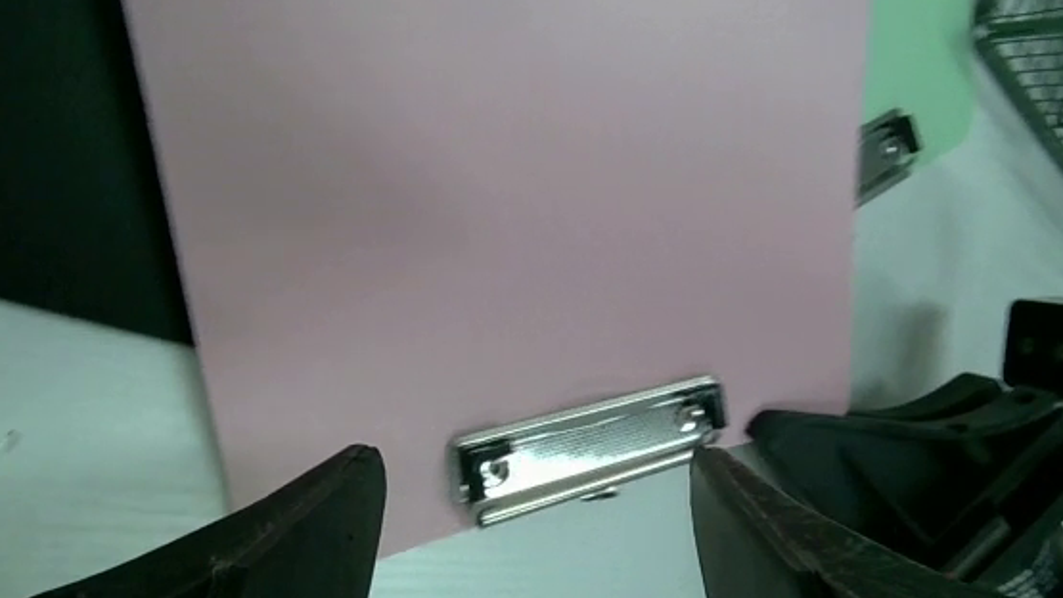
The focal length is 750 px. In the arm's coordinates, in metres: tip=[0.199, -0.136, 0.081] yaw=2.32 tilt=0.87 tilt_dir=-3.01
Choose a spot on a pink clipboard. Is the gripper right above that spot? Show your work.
Pink clipboard: at (502, 165)
Going straight down, the gripper lands at: (390, 390)
Gap right in the image: about 0.033 m
Gap up in the image: about 0.061 m
Image right, in the arm's axes = (cos(yaw), sin(yaw)) = (cos(2.32), sin(2.32)) = (-0.681, 0.732)
Image up, in the arm's axes = (-sin(yaw), cos(yaw)) = (-0.732, -0.681)
Move = gap right * image right + gap up * image up = 0.033 * (-0.681, 0.732) + 0.061 * (-0.732, -0.681) = (-0.067, -0.017) m
Goal = tip + move = (0.199, -0.136) + (-0.067, -0.017) = (0.132, -0.153) m
Distance to move = sqrt((-0.067)^2 + (-0.017)^2) = 0.069 m
Lined up (within 0.02 m)? 0.069 >= 0.02, so no
